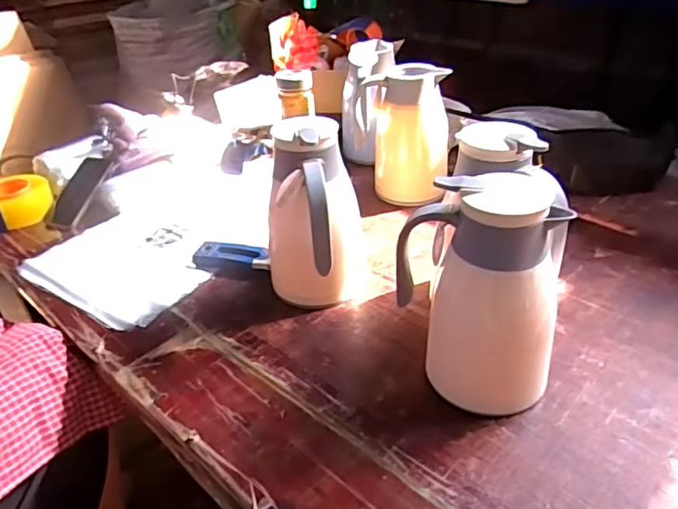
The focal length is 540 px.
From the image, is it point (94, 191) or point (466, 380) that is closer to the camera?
point (466, 380)

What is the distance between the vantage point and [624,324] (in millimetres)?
710

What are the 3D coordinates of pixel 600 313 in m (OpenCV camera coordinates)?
(0.352, 0.079, 0.728)

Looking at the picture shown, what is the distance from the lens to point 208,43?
2.344 meters

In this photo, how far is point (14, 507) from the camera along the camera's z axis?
66.4 cm

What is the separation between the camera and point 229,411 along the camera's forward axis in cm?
62.3

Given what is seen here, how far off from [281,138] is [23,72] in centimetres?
185.1

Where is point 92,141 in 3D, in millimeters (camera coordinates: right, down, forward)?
(-518, -238, 1139)

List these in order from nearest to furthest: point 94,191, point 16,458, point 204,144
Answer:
point 16,458 < point 94,191 < point 204,144

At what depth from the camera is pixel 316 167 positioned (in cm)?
65.4

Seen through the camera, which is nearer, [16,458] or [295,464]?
[295,464]

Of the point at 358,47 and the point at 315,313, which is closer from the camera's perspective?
the point at 315,313

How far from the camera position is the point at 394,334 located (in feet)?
2.334

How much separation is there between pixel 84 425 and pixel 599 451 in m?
0.636

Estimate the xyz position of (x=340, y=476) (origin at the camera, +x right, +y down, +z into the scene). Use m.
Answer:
(0.001, 0.223, 0.544)

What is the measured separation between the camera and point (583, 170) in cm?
97.0

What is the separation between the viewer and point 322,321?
2.438 feet

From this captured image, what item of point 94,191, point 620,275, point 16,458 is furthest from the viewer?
point 94,191

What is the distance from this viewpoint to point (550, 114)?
1.413 metres

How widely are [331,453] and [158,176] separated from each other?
703mm

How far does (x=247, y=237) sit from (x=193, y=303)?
0.182 metres

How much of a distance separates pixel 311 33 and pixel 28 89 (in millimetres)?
1356

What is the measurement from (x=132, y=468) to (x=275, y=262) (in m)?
0.594
